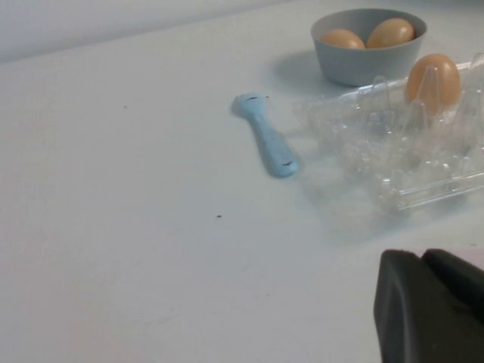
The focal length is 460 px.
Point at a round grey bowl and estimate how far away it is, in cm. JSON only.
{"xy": [350, 67], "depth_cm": 49.3}
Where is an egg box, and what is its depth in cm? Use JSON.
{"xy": [414, 154], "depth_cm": 39.0}
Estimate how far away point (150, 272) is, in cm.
32.9
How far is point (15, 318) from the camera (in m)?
0.31
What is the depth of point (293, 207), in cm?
36.6
